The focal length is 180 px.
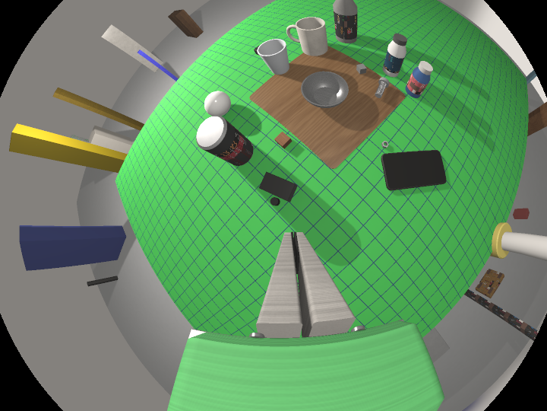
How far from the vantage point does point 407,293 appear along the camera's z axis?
0.274 m

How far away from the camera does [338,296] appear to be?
6.3 centimetres

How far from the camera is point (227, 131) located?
27.8cm

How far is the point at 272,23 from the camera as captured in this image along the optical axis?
0.404 m

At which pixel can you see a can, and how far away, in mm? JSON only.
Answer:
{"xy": [224, 141], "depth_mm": 282}

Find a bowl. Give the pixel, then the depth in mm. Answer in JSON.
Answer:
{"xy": [324, 89], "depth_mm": 343}

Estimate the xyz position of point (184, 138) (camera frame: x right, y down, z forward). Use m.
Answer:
(-0.256, -0.192, 0.457)

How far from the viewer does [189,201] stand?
434 mm

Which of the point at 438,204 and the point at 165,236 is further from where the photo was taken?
the point at 165,236

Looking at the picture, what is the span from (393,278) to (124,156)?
171.8 cm

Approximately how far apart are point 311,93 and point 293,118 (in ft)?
0.247

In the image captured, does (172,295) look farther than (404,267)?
Yes

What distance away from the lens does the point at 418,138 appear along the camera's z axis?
0.283m

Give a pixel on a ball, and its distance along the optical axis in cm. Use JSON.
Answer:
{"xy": [217, 103], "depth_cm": 36.2}

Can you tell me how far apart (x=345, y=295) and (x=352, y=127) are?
13.37 inches

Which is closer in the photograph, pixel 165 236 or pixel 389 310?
pixel 389 310

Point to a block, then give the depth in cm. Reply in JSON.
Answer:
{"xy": [278, 186], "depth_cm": 34.0}

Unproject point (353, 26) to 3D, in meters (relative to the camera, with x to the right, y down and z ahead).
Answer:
(0.201, -0.449, 0.268)

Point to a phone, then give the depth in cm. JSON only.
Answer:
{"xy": [412, 169], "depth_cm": 28.1}

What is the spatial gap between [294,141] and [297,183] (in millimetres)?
89

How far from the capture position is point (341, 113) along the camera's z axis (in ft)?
1.098

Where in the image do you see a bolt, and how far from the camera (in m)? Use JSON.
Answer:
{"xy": [381, 87], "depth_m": 0.290}

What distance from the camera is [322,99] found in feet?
1.127
